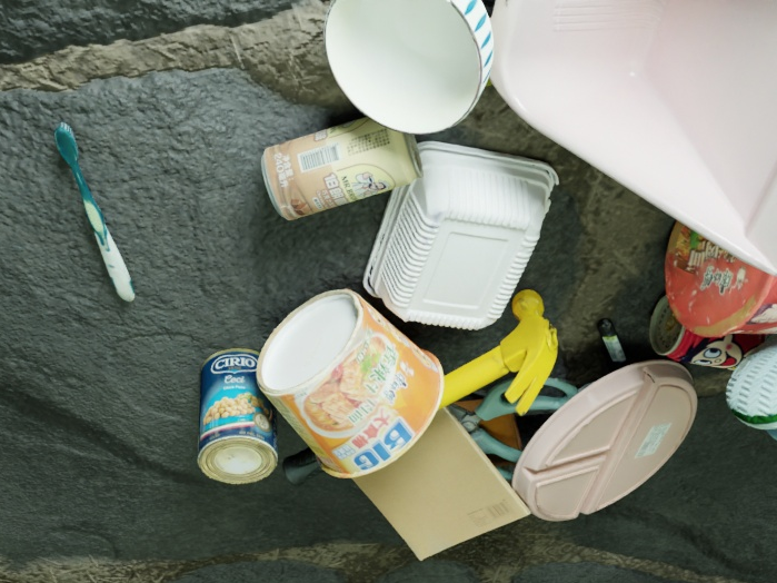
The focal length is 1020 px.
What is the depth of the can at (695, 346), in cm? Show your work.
Edge pixels: (656, 303), (761, 345)
Real size ~ 10.9 cm
Apparent size = sqrt((761 - 656)**2 + (345 - 303)**2) = 113 px
Distance from the camera = focal length * real size / apparent size = 1020 * 10.9 / 113 = 98.4 cm
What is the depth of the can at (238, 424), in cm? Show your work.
Edge pixels: (238, 348), (237, 484)
Real size ~ 13.0 cm
Apparent size = sqrt((238 - 237)**2 + (484 - 348)**2) = 136 px
Distance from the camera = focal length * real size / apparent size = 1020 * 13.0 / 136 = 97.5 cm
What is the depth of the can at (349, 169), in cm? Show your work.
Edge pixels: (266, 188), (416, 142)
Real size ~ 12.2 cm
Apparent size = sqrt((416 - 266)**2 + (188 - 142)**2) = 157 px
Distance from the camera = focal length * real size / apparent size = 1020 * 12.2 / 157 = 79.3 cm
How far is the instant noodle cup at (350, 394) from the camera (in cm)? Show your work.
Edge pixels: (295, 309), (409, 449)
Real size ~ 16.5 cm
Apparent size = sqrt((409 - 295)**2 + (449 - 309)**2) = 181 px
Distance from the camera = focal length * real size / apparent size = 1020 * 16.5 / 181 = 93.0 cm
